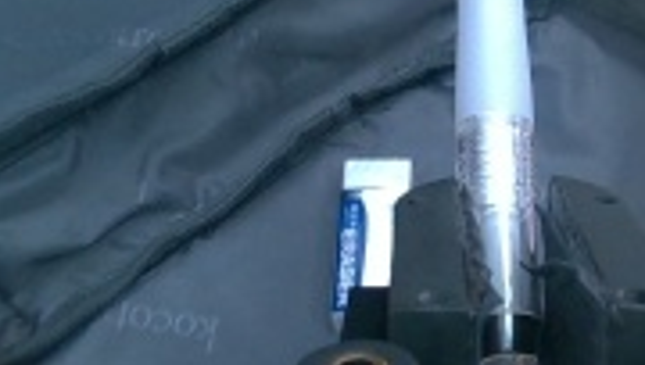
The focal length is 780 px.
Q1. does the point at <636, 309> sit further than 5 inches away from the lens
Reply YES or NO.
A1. NO

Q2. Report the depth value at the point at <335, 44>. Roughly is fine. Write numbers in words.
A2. Nine inches

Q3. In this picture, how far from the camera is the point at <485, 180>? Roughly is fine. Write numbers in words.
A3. Four inches

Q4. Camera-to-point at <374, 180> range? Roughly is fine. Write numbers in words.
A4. Eight inches

